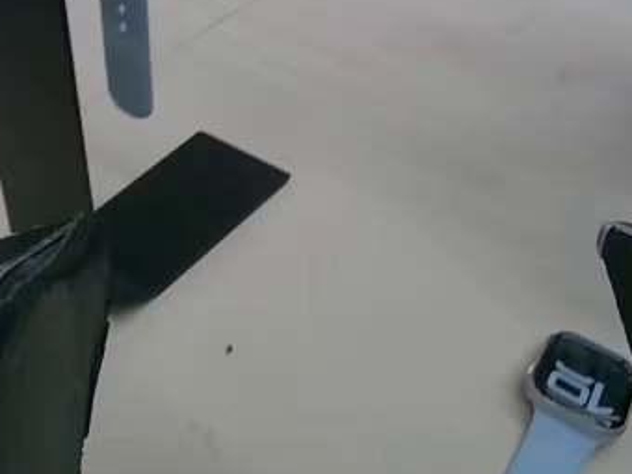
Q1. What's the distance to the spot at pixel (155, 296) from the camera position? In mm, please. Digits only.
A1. 290

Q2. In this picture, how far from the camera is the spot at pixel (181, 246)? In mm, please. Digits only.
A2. 306

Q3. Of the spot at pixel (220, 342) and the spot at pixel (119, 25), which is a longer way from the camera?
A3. spot at pixel (220, 342)

